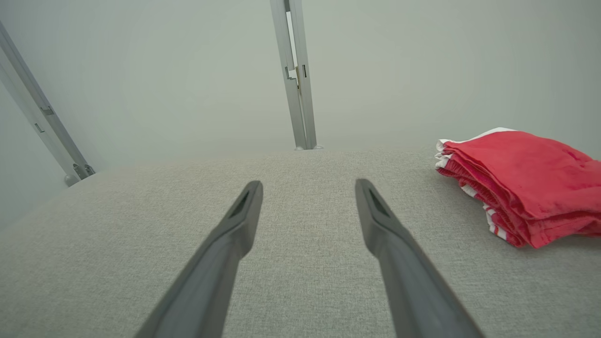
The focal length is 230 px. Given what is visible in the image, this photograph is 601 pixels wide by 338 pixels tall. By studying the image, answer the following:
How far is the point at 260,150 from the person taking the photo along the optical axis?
0.851 meters

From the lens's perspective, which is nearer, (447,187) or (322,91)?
(447,187)

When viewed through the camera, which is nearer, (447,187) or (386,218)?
(386,218)

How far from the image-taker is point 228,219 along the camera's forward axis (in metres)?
0.084

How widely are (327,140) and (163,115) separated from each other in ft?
1.991

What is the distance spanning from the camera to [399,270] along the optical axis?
67 mm

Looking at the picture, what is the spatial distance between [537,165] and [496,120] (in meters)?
0.559

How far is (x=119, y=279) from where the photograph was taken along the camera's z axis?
26.0 centimetres

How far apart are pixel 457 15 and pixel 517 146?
19.21 inches

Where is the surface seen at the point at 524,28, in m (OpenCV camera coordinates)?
(0.574, -0.354, 0.553)

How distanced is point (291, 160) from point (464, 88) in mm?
565

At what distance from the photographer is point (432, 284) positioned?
0.198 feet

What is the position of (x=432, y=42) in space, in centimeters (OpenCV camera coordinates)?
(35.5, -33.5, 60.5)

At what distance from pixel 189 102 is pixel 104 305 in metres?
0.700

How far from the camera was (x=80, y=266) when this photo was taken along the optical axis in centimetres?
28.5

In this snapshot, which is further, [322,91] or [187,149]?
[187,149]

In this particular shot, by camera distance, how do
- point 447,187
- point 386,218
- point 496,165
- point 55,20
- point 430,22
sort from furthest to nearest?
point 55,20 > point 430,22 > point 447,187 > point 496,165 > point 386,218

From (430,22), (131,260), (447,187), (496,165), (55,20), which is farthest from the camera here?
(55,20)

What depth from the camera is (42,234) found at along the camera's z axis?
35.9 cm

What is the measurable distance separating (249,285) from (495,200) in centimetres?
27.8

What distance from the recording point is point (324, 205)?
314 millimetres

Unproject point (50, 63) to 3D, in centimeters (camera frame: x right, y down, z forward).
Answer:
(-92.0, -38.7, 80.5)

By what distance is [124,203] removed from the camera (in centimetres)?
39.5
